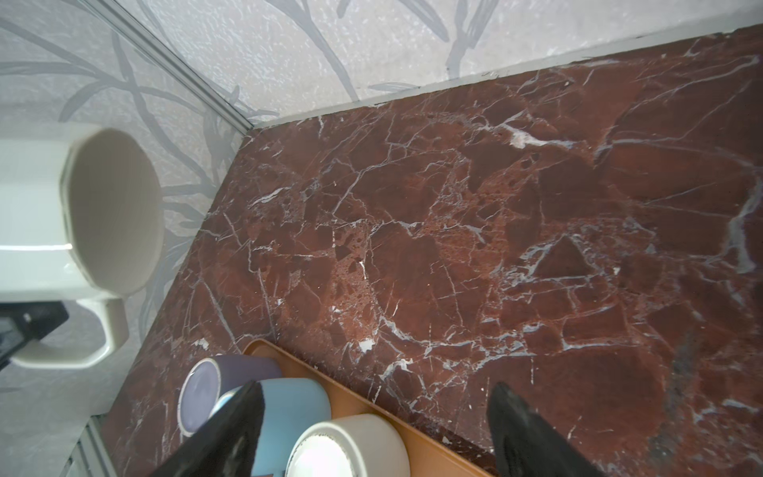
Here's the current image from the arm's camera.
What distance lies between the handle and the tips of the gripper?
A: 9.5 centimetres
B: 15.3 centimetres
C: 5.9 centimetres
B
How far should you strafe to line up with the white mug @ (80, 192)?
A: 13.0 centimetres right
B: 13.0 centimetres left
B
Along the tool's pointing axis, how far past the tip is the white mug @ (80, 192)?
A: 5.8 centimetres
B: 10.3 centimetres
A
